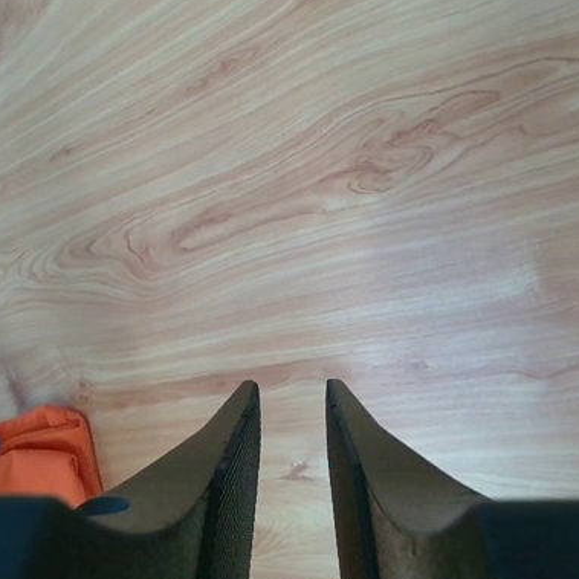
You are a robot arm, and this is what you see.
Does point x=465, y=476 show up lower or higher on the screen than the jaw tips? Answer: Lower
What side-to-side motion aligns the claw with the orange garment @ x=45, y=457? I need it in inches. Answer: 7.6 inches to the left
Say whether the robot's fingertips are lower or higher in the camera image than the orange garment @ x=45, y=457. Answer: Higher
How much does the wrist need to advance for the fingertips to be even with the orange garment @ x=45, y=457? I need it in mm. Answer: Around 131 millimetres
